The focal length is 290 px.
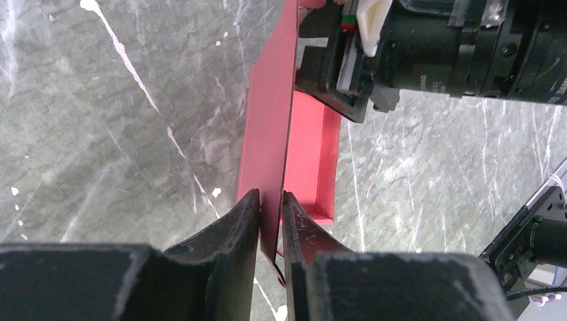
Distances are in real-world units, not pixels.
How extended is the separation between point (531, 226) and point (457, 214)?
5.54 inches

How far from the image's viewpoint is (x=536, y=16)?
0.120 m

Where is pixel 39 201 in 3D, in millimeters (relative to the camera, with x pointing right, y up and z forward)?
(-160, -26, 187)

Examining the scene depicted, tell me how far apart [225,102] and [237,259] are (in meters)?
0.179

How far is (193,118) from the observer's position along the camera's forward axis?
8.99 inches

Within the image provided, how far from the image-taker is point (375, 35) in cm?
13.7

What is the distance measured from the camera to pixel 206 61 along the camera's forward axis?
0.233 metres

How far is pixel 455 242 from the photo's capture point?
0.359 metres

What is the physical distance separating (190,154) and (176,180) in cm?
2.3

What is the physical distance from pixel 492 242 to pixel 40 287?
19.29 inches

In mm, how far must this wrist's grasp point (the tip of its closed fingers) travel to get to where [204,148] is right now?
104

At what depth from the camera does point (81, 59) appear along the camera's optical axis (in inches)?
7.77

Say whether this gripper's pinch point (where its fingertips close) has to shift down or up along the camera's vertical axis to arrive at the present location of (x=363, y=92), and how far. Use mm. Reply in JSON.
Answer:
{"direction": "up", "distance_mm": 52}

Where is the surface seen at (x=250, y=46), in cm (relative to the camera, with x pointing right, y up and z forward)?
(-2.8, 10.0, 24.8)

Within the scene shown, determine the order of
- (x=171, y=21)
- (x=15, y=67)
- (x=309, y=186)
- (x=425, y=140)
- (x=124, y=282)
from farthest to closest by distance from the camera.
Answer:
(x=425, y=140) → (x=309, y=186) → (x=171, y=21) → (x=15, y=67) → (x=124, y=282)

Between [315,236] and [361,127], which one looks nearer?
[315,236]

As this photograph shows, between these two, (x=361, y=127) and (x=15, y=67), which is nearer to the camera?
(x=15, y=67)

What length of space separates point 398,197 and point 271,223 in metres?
0.231

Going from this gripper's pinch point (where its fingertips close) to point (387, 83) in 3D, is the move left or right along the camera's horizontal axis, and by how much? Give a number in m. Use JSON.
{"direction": "right", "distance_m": 0.065}

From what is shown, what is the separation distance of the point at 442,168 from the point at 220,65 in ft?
0.934

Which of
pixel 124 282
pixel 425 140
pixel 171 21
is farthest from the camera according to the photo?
pixel 425 140

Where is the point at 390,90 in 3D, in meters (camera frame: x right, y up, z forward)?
(0.065, 0.043, 0.175)

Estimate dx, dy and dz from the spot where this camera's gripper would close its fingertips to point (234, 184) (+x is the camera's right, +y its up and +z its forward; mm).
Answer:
(-34, -1, 92)

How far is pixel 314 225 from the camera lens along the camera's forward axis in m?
0.097

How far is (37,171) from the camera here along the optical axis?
187mm

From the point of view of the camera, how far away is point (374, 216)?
305 mm

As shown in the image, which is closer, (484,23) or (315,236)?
(315,236)
